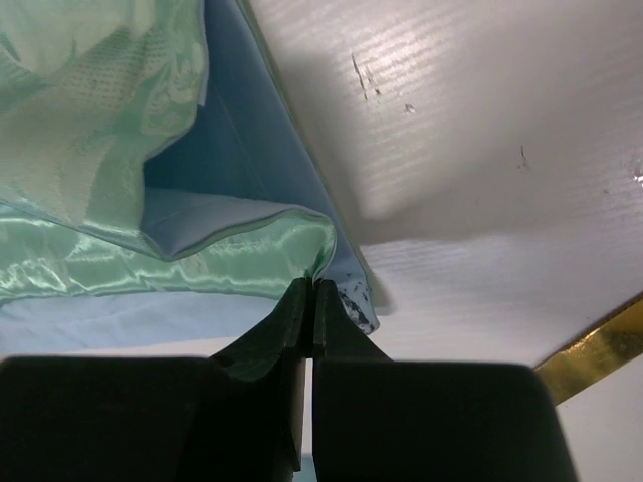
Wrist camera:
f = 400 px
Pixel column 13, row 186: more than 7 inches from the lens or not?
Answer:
No.
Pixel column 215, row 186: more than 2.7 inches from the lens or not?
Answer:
Yes.
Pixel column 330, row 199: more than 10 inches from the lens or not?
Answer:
No.
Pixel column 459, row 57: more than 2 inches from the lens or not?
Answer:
Yes.
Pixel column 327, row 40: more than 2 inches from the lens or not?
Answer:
Yes.
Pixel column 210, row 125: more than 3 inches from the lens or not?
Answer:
Yes.
